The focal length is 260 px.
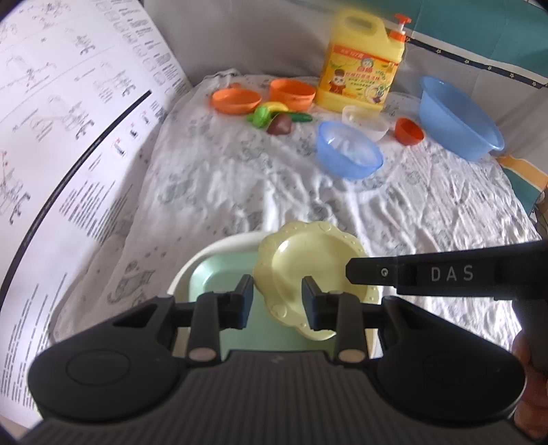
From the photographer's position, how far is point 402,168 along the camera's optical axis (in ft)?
1.335

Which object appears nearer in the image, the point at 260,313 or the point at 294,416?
the point at 294,416

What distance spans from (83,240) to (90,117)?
7.29 inches

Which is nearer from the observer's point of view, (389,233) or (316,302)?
(316,302)

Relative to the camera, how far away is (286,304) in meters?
0.156

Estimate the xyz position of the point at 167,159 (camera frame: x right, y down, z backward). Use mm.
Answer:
(-158, -88, -339)

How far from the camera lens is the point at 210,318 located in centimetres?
8.1

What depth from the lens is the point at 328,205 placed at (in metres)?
0.319

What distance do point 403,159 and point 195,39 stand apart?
22.71 inches

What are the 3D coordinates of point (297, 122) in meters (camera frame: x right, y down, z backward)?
(0.039, -0.178, -0.439)

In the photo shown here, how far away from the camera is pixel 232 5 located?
0.445 m

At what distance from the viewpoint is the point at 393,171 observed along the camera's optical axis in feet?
1.297

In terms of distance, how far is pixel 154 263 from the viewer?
245 mm

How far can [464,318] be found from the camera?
0.784 ft

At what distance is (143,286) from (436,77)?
2.672ft

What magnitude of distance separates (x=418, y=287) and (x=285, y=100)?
433 millimetres

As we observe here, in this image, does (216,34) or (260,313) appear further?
(216,34)

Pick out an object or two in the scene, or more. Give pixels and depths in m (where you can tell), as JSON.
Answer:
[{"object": "clear white bowl", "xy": [366, 122]}, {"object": "large printed sheet", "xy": [69, 137], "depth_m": 0.246}, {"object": "white dish", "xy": [221, 245], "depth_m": 0.245}, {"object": "small orange bowl", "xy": [409, 132], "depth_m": 0.461}, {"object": "green plate", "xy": [219, 277], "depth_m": 0.236}, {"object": "big blue basin", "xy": [459, 120], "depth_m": 0.404}]
